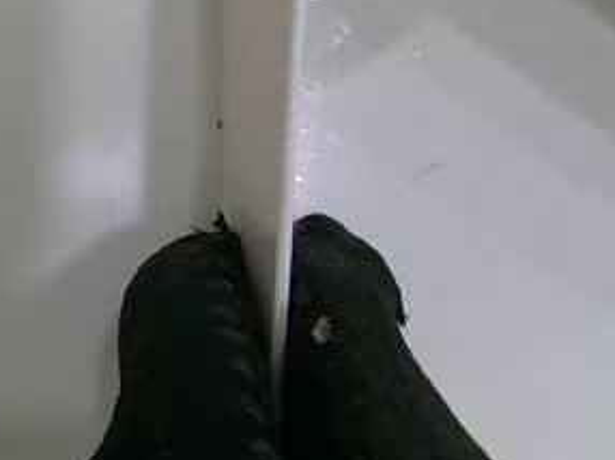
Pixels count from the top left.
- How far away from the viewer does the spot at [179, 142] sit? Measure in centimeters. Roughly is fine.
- 12 centimeters
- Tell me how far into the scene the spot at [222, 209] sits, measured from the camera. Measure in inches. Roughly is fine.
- 4 inches
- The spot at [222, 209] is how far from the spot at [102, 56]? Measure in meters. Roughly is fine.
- 0.03 meters
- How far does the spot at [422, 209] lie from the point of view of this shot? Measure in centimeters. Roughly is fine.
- 14 centimeters
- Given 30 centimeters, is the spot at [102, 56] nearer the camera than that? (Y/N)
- Y
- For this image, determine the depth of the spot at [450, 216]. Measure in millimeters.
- 142 millimeters
